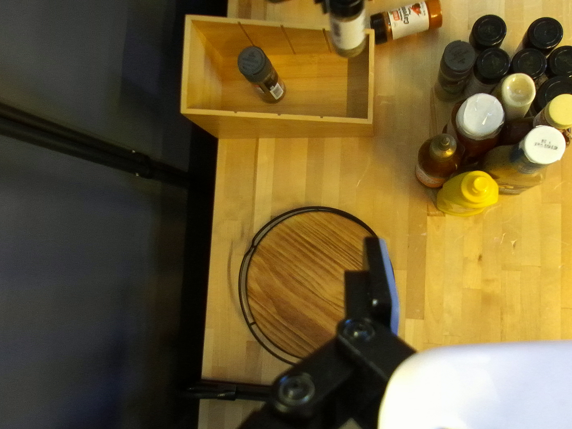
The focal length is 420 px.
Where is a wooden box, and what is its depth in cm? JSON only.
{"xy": [322, 78], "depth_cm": 69.0}
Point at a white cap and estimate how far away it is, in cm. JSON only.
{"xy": [481, 112], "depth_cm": 51.1}
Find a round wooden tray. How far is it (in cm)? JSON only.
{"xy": [306, 248], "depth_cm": 65.4}
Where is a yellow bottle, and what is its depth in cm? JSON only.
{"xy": [468, 192], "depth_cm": 51.7}
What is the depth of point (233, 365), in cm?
68.2
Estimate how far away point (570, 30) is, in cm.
64.8
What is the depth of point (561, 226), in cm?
62.6
